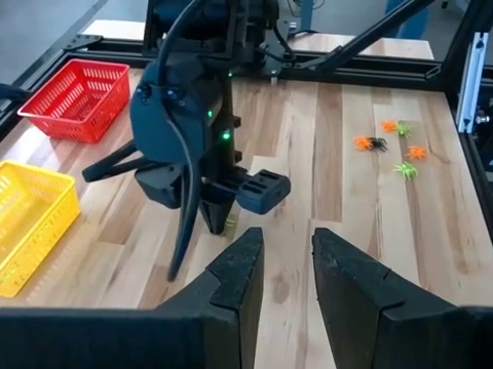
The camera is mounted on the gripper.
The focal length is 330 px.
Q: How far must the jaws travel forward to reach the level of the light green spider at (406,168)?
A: approximately 36.9 centimeters
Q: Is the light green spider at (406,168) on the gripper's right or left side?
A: right
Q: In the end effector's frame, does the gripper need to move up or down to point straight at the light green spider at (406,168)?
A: down
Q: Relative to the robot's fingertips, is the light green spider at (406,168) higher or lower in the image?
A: higher
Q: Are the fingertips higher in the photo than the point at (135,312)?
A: yes
